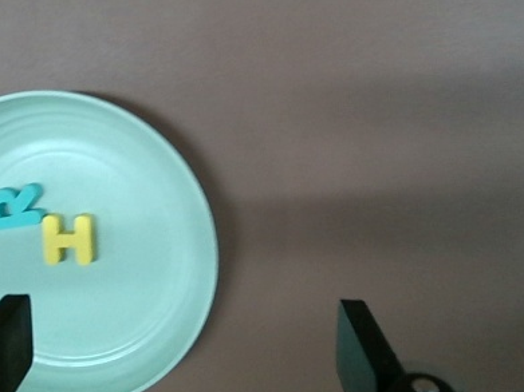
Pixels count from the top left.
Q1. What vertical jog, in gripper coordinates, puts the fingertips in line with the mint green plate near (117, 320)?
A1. Down 0.076 m

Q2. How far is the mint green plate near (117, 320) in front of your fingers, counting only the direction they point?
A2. 0.162 m

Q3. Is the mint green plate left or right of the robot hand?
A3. Left

